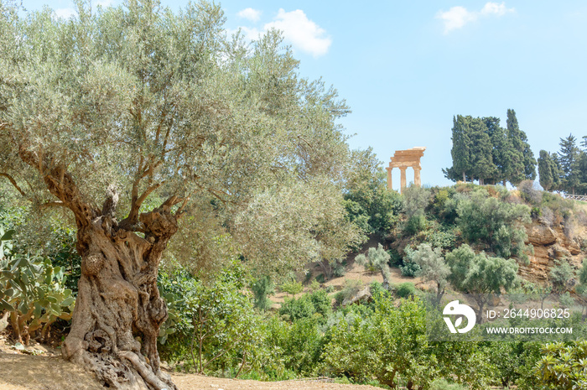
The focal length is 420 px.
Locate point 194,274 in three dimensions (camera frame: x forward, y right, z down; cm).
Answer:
(829, -197, 158)

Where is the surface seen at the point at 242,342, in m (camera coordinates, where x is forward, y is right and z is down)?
(8.64, -1.05, 3.05)

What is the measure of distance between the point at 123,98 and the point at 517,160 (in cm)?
5348

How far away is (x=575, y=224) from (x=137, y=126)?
46595mm

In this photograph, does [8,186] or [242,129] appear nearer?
[242,129]

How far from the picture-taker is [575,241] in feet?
131

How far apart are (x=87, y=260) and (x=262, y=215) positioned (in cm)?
238

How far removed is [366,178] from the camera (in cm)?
820

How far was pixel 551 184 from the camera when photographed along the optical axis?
50750mm

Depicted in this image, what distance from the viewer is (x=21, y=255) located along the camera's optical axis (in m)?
6.40

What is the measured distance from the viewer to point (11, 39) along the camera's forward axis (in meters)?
5.30

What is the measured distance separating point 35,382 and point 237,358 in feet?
17.6

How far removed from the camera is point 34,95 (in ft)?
15.3

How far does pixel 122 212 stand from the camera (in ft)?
24.5

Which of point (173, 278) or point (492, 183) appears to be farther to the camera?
point (492, 183)

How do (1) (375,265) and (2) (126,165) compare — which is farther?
(1) (375,265)

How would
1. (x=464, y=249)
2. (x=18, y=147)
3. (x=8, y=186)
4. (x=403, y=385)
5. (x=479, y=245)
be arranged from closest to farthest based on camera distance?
(x=18, y=147), (x=8, y=186), (x=403, y=385), (x=464, y=249), (x=479, y=245)

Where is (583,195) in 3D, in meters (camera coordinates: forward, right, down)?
(47.91, 33.24, 0.10)

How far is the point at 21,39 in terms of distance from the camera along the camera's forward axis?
18.1ft

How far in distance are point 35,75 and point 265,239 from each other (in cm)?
348

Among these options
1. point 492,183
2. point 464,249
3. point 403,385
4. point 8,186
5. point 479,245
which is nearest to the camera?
point 8,186

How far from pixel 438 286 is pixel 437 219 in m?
12.3

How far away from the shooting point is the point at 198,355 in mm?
9273
